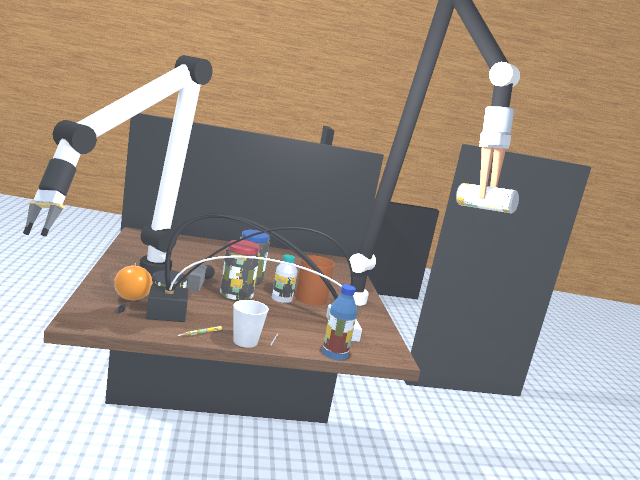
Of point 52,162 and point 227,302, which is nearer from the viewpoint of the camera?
point 52,162

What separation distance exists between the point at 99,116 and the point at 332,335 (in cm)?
71.4

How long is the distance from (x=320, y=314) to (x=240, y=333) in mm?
303

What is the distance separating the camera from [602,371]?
3085mm

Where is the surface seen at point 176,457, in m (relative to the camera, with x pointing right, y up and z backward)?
(-0.457, -0.692, -1.828)

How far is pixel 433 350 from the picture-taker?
2.513 metres

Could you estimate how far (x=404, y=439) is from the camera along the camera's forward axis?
214.9 centimetres

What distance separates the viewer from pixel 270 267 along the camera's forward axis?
1732 millimetres

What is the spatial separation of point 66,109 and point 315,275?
327.5 cm

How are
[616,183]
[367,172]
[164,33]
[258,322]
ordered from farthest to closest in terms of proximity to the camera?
[616,183], [164,33], [367,172], [258,322]

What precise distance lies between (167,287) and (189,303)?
0.359 feet

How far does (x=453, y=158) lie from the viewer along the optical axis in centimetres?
412.5

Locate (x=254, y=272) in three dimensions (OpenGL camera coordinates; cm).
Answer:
(-16.4, -8.1, -143.9)

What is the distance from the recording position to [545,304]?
2.510 m

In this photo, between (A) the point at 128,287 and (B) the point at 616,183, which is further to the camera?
(B) the point at 616,183

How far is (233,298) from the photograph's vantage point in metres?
1.434

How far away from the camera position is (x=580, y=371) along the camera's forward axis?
9.952 ft
